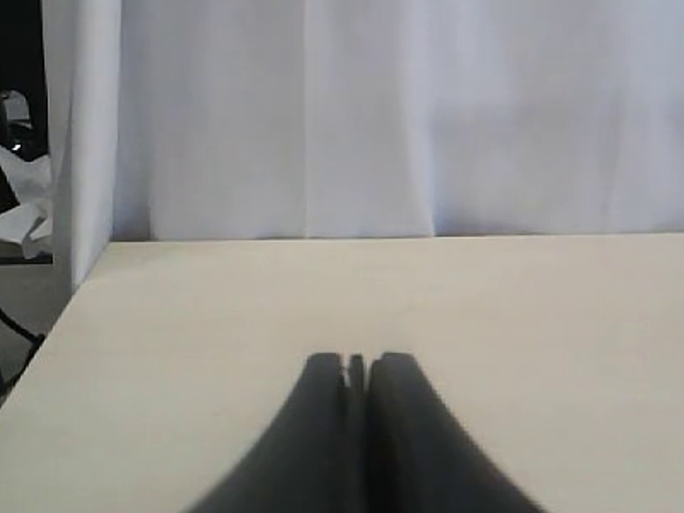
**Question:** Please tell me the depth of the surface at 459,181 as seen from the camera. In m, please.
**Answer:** Depth: 0.683 m.

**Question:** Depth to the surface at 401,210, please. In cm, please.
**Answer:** Depth: 68.9 cm.

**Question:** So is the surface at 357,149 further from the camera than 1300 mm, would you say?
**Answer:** Nope

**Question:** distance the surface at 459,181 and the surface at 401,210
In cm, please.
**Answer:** Just about 5.3 cm.

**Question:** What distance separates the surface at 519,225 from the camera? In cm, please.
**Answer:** Around 69.4 cm.

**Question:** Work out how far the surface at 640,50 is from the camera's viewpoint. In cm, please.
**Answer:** About 62.1 cm.

